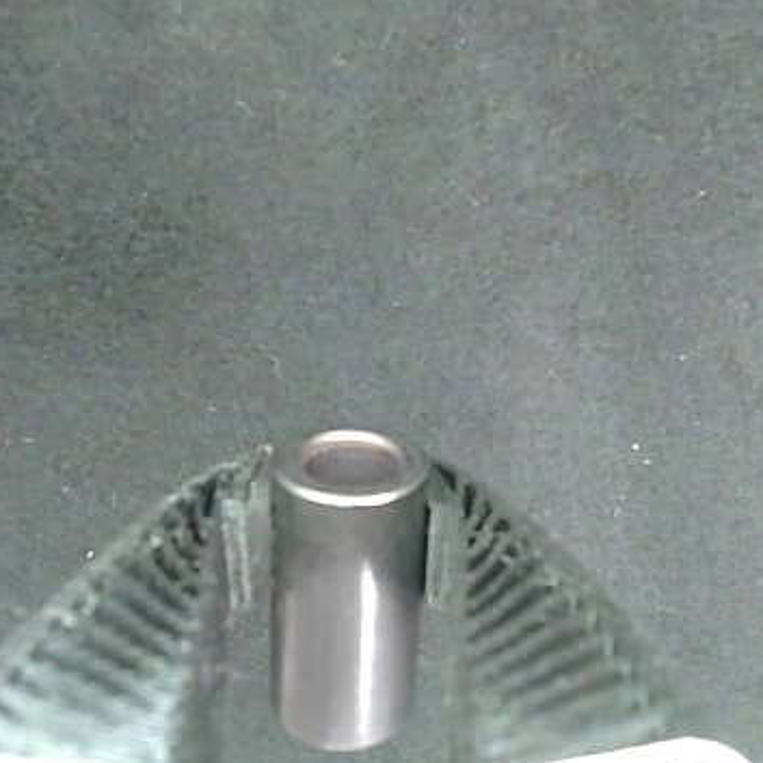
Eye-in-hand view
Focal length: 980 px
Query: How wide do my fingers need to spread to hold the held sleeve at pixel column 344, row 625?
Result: about 19 mm
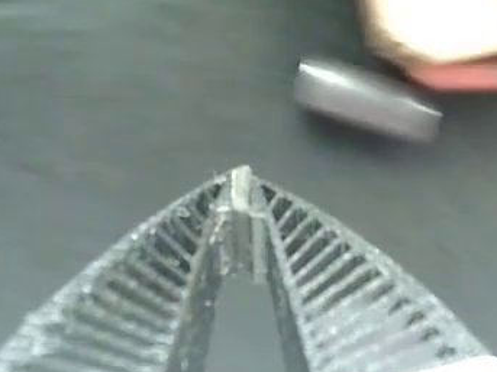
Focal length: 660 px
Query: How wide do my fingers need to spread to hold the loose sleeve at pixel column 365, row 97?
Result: about 17 mm
